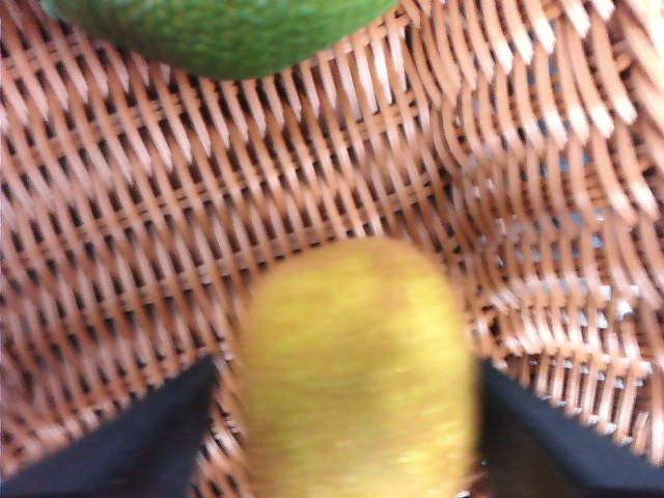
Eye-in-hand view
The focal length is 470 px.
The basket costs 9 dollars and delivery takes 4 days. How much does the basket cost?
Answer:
The basket costs 9 dollars.
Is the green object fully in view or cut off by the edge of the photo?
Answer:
Cut off at the top
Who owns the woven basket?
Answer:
I can't tell from the photo who owns the basket.
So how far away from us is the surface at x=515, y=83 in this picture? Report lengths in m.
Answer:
about 0.11 m
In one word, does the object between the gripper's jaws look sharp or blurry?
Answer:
Blurry
